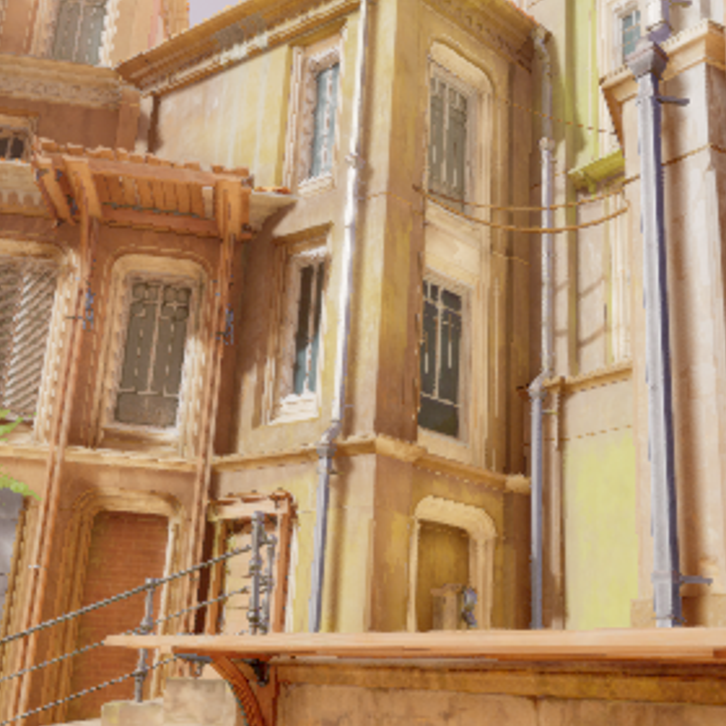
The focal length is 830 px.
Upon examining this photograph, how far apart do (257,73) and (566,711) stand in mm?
14082

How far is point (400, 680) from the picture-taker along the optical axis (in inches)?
170

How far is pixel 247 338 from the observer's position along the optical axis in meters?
13.5

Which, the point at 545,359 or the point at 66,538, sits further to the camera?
the point at 545,359

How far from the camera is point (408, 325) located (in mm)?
12449

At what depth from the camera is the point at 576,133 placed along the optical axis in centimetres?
1504

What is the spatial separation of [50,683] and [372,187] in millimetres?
8663

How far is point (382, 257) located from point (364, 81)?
10.3ft

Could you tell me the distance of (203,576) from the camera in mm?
12021

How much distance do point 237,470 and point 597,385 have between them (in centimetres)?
559

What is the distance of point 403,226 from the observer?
504 inches

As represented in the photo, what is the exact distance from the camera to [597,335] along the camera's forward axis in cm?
1334

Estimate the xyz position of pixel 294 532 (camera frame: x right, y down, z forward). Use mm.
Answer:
(-991, 2459, 11576)

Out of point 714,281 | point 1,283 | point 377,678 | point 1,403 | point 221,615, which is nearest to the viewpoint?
point 377,678

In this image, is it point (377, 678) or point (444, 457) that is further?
point (444, 457)

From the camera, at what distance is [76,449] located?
40.6 ft

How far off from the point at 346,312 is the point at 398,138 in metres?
3.00

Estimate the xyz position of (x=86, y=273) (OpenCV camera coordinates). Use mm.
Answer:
(-4389, -1337, 13375)

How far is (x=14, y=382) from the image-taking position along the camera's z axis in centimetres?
1327

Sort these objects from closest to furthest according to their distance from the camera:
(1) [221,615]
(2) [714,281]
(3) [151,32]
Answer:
(2) [714,281]
(1) [221,615]
(3) [151,32]

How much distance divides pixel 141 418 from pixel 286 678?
8.98m

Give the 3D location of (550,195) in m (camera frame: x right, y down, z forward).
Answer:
(3.15, -2.72, 14.58)
